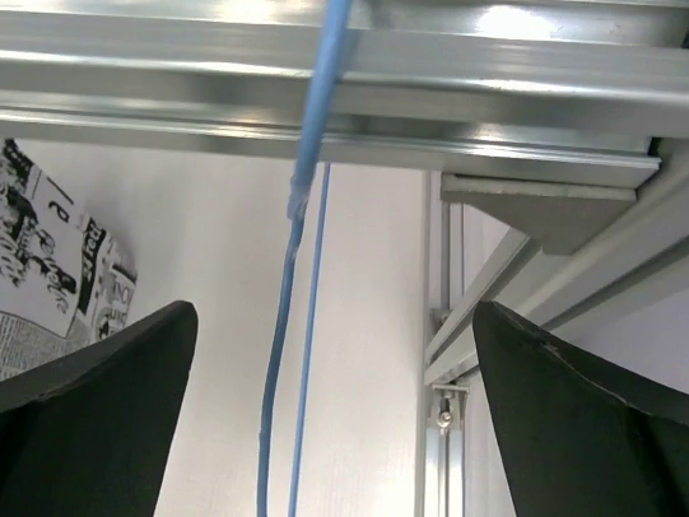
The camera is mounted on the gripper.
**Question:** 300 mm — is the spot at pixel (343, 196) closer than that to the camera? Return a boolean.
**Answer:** false

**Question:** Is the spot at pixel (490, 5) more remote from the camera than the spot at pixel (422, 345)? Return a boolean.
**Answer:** false

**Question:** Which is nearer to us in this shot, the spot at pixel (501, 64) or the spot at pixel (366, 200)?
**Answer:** the spot at pixel (501, 64)

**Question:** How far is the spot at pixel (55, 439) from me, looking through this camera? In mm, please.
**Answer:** about 77 mm

